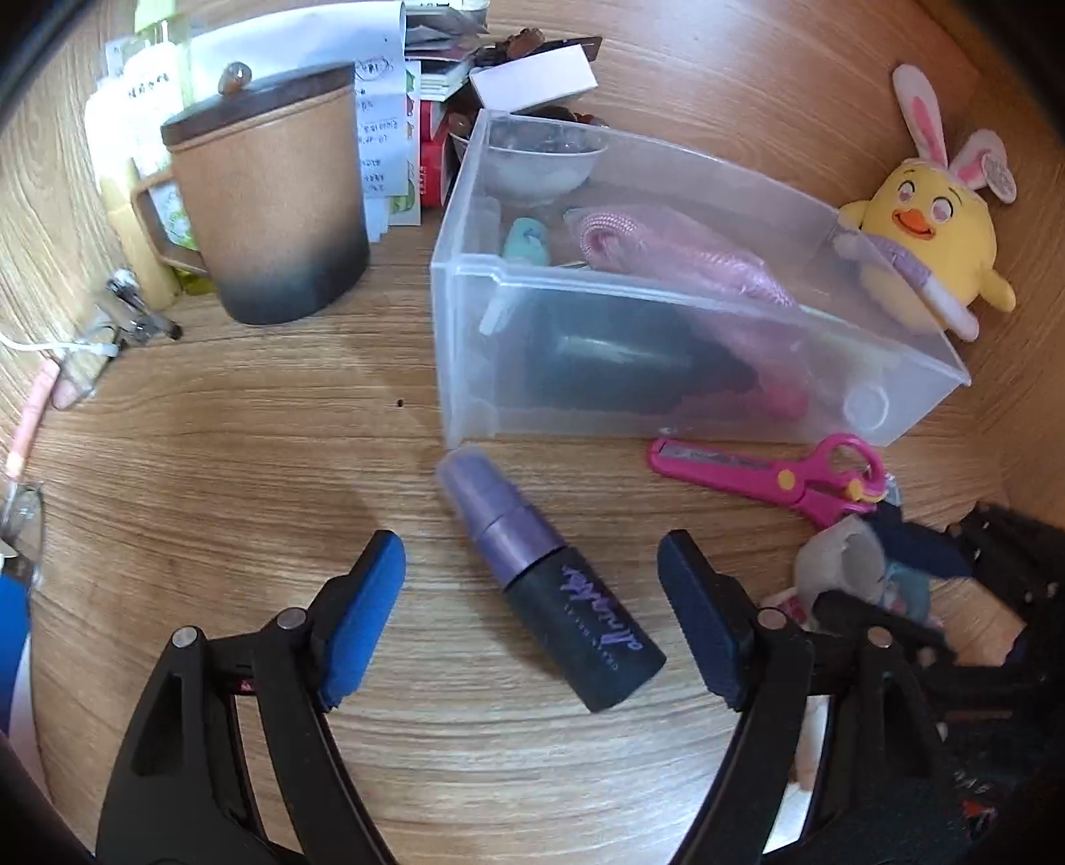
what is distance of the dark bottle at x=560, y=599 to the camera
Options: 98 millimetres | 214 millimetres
98 millimetres
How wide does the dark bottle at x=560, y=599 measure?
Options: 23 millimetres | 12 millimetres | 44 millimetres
23 millimetres
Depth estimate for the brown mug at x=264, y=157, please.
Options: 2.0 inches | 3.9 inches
3.9 inches
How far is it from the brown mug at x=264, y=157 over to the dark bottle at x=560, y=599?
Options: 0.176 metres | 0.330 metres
0.176 metres
